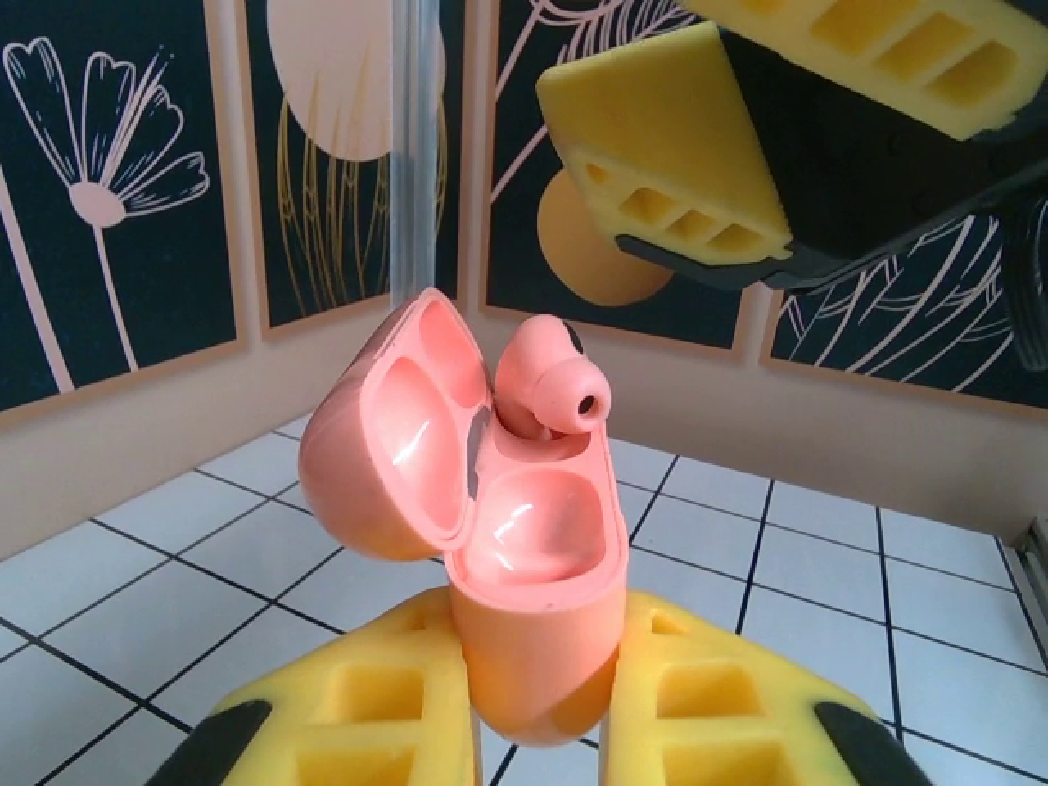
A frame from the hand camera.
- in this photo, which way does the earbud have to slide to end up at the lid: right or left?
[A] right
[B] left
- B
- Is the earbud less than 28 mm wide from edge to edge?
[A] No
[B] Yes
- B
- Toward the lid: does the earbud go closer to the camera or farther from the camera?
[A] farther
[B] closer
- B
